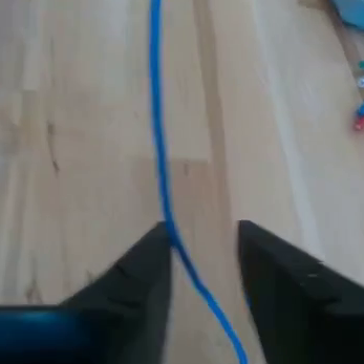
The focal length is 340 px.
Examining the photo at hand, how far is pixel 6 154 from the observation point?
0.144 metres

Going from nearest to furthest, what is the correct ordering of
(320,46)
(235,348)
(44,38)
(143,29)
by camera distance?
(235,348)
(44,38)
(143,29)
(320,46)

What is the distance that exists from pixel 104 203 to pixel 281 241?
8.5 cm

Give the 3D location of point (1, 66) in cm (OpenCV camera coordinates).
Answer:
(-8.7, -5.5, 16.0)

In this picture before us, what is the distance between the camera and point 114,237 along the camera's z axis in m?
0.145

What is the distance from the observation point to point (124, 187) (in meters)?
0.155

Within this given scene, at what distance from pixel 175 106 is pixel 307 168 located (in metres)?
0.082

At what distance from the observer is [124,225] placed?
14.8cm

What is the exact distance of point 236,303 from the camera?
150mm

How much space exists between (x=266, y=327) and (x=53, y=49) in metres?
0.162

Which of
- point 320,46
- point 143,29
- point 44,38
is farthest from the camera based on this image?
point 320,46

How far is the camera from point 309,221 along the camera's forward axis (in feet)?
0.591

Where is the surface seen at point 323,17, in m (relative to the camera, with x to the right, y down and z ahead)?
(0.108, -0.125, 0.260)

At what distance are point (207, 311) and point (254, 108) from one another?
0.383 ft

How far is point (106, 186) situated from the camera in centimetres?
15.3

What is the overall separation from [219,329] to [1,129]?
0.129m

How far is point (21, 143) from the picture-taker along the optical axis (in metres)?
0.148

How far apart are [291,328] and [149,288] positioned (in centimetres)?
3.0

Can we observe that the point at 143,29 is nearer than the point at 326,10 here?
Yes

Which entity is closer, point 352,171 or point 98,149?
point 98,149

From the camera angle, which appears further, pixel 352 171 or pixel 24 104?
pixel 352 171

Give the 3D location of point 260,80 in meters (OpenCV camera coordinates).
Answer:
(0.049, -0.063, 0.211)

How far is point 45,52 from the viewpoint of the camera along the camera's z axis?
17.0 centimetres
